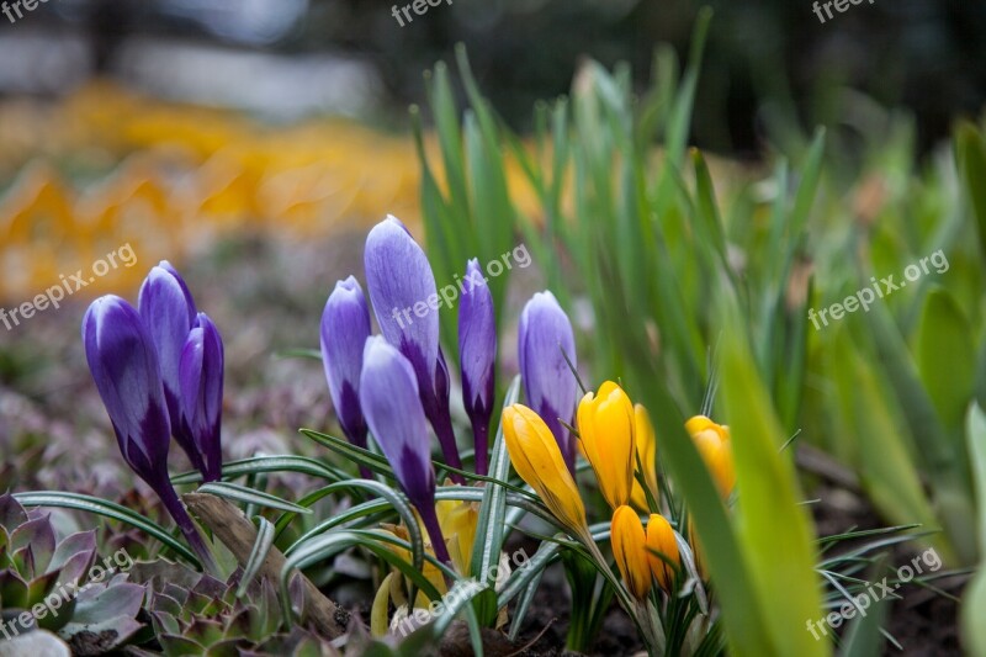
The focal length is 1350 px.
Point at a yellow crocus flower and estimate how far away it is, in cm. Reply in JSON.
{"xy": [544, 466], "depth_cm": 41.6}
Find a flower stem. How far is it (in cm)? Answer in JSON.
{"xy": [187, 528], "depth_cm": 44.4}
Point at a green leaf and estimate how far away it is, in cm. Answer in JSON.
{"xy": [492, 519], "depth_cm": 42.2}
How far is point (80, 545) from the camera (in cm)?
45.6
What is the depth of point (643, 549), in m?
0.411
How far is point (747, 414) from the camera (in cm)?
34.1
